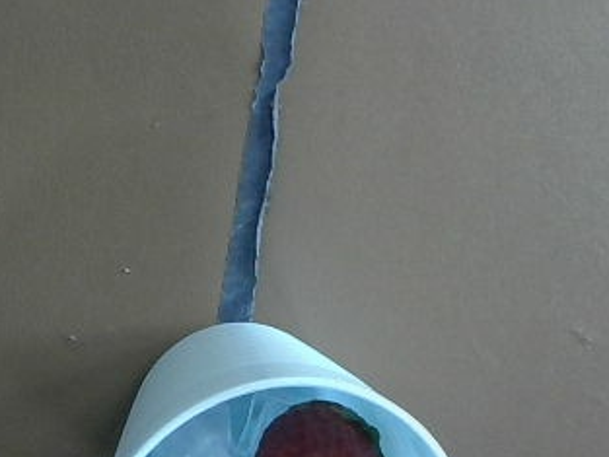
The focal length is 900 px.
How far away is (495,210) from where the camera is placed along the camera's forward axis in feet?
0.88

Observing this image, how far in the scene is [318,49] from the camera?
0.25 metres

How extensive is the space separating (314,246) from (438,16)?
7.5cm

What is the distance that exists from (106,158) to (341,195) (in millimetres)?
67

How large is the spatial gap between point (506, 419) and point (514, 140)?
0.08 m

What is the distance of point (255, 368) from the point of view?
0.629 feet

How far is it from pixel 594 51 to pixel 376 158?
0.07 meters

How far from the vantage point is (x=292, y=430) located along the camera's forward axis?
0.760 ft

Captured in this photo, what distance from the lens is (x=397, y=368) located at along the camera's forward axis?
0.27 metres

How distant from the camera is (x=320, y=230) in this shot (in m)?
0.26

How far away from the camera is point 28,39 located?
0.24 m

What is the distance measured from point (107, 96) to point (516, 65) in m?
0.12

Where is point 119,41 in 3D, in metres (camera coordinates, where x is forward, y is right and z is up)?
(0.241, -0.050, 0.050)

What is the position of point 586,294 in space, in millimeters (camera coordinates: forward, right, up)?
(278, 86, -20)

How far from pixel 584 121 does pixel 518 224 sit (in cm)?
3.7

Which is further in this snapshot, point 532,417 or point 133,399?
point 532,417

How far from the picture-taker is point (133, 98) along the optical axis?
0.24 metres

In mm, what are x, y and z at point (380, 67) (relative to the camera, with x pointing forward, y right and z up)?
(256, 22, 46)

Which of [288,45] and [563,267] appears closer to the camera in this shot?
[288,45]

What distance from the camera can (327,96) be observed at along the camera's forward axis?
25.4 cm
